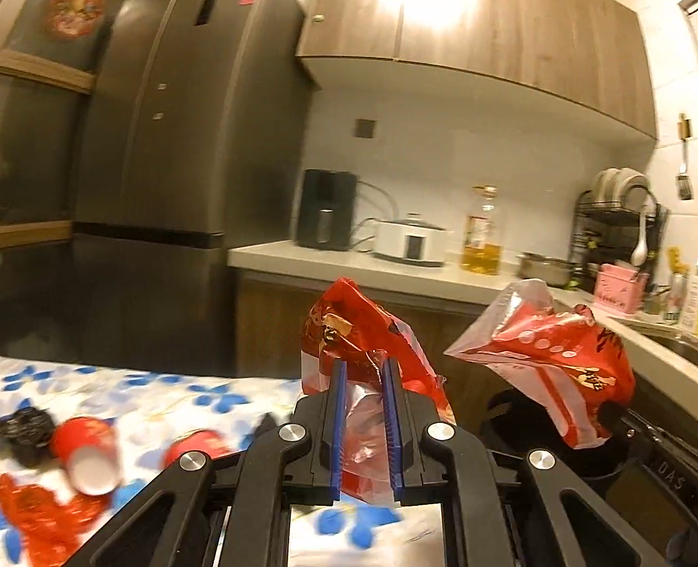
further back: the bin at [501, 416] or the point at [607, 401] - The bin at [501, 416]
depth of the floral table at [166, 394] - 41.3 centimetres
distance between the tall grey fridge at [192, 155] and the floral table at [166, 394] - 65.0 centimetres
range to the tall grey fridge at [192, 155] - 78.1 centimetres
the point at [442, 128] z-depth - 130.9 centimetres
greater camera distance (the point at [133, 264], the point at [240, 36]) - The point at [133, 264]
